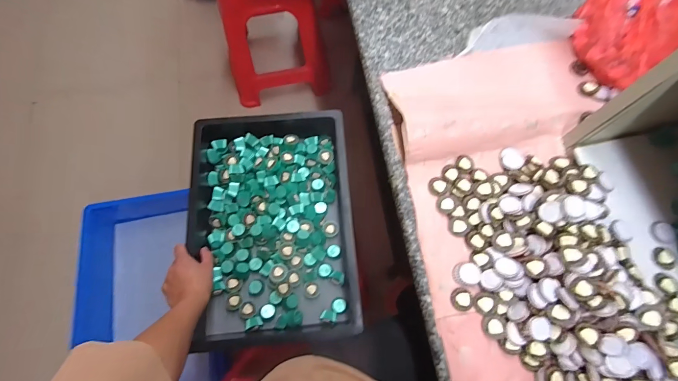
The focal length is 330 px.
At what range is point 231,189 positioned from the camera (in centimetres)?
68.6

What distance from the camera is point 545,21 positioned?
1.870 feet

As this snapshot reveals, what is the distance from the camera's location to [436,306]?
0.42 metres

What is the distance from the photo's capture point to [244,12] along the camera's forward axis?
1.05 meters

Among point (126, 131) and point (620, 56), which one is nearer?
point (620, 56)

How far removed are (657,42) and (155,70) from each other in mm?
1654

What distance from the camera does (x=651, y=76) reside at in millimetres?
371

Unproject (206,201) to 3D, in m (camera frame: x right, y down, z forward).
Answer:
(-0.274, 0.022, 0.676)

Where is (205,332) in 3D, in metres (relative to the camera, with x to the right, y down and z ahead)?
(-0.251, 0.267, 0.614)

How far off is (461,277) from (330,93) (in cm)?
101.9

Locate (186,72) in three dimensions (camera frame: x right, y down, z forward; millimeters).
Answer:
(-684, -529, 1465)

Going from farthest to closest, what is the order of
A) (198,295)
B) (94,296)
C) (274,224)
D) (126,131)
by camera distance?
(126,131) → (94,296) → (274,224) → (198,295)

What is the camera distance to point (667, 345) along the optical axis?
0.39m

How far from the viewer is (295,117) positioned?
724 millimetres

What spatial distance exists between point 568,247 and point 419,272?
184mm

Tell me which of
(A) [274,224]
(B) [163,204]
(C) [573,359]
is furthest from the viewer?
(B) [163,204]

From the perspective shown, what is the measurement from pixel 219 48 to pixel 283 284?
4.496 ft

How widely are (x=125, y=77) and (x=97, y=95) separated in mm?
149

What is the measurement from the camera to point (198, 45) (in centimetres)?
149.1

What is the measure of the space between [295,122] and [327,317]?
423mm

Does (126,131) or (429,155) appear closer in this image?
(429,155)

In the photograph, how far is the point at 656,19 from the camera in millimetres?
502

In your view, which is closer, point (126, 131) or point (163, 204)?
point (163, 204)
